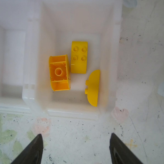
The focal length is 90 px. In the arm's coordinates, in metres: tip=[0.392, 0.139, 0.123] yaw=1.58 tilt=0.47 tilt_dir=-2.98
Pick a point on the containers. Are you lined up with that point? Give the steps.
Containers: pixel (72, 112)
Going straight down, the gripper lands at: (80, 114)
Gap right in the picture ≈ -0.015 m
Gap up in the picture ≈ 0.001 m
Picture right, in the arm's axes = (cos(yaw), sin(yaw)) = (cos(1.58), sin(1.58)) = (-0.009, 1.000)
Picture up, in the arm's axes = (-sin(yaw), cos(yaw)) = (-1.000, -0.009)
Move = gap right × picture right + gap up × picture up = -0.015 × (-0.009, 1.000) + 0.001 × (-1.000, -0.009) = (-0.001, -0.015) m
New position = tip + move = (0.392, 0.139) + (-0.001, -0.015) = (0.391, 0.124) m
Distance to move = √((-0.001)² + (-0.015)²) = 0.015 m
Lined up (within 0.02 m)? 0.015 < 0.02, so yes
